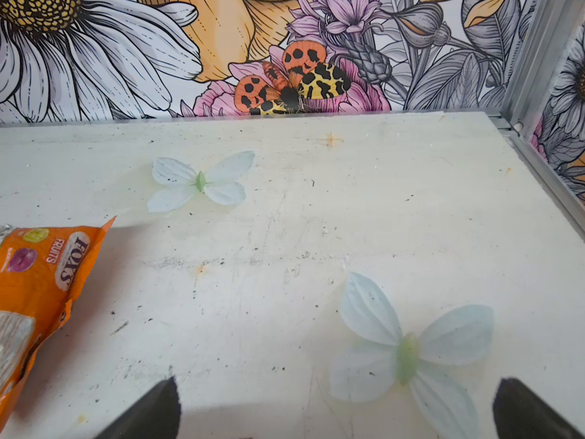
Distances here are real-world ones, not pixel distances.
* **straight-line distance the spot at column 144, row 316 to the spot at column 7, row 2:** 37.0 centimeters
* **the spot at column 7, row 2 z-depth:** 38.4 centimeters
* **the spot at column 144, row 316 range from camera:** 23.7 centimeters
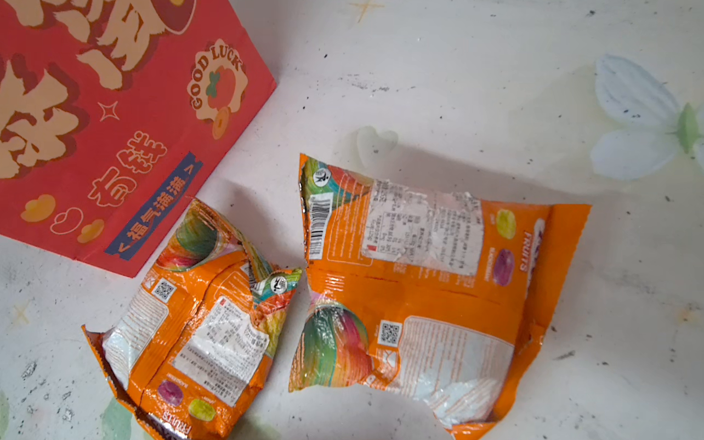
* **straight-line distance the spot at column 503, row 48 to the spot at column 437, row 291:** 19.4 centimeters
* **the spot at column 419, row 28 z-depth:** 32.1 centimeters
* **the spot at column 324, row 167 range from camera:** 21.5 centimeters
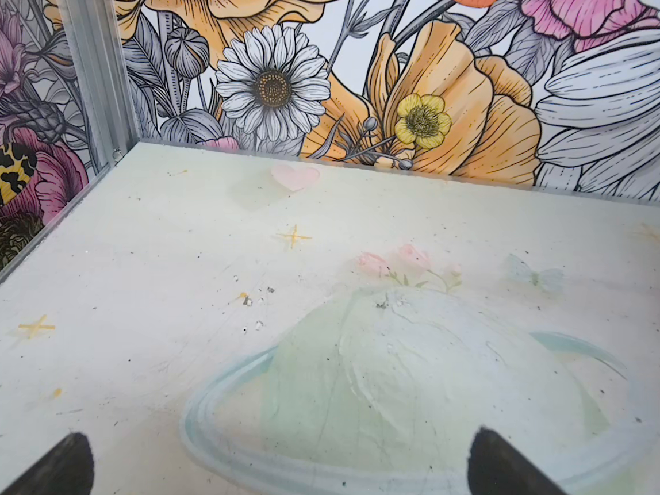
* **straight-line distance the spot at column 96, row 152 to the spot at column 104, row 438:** 35.7 centimeters
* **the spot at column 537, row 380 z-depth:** 25.9 centimeters
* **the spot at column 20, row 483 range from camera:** 7.0 centimeters
